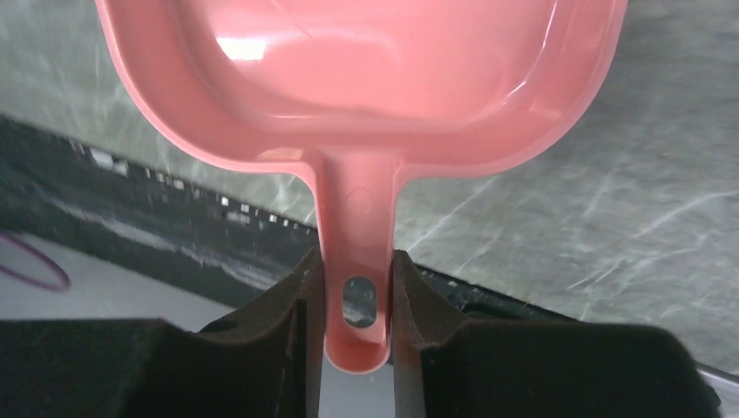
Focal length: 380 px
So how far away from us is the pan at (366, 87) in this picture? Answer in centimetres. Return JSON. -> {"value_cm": 14}
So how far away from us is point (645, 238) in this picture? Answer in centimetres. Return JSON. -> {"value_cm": 23}
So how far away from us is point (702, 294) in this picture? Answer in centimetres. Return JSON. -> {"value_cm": 24}
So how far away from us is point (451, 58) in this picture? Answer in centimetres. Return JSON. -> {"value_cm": 13}
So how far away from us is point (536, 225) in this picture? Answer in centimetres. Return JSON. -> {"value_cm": 24}
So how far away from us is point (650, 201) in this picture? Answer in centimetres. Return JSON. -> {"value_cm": 22}
